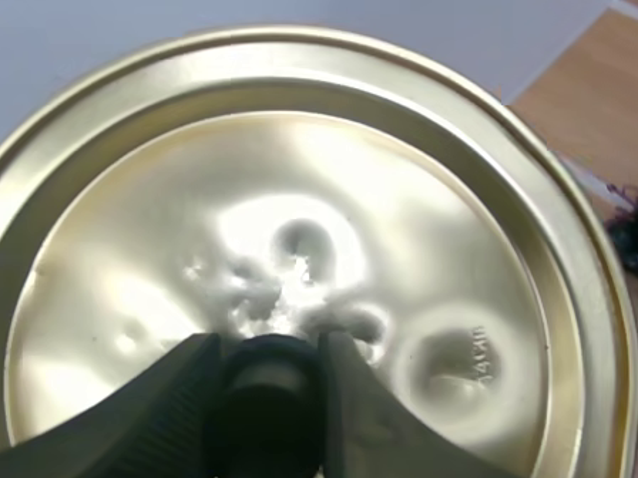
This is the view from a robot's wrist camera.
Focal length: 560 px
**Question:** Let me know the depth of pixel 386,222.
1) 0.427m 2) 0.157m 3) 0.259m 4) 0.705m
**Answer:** 2

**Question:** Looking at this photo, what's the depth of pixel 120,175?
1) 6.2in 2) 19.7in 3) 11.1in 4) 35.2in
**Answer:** 1

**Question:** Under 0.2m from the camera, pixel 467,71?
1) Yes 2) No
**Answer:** 2

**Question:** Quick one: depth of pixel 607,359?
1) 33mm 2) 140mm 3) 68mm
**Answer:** 2

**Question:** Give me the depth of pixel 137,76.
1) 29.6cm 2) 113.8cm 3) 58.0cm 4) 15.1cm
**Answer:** 4

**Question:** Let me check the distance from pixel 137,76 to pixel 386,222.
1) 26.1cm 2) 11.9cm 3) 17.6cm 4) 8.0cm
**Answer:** 4

